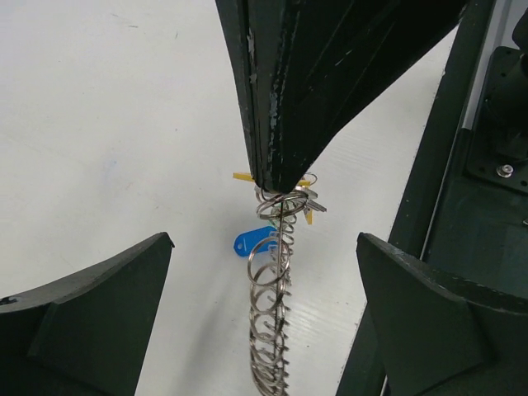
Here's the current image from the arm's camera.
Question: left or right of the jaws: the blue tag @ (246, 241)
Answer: Left.

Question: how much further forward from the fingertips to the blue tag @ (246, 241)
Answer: 8.9 centimetres.

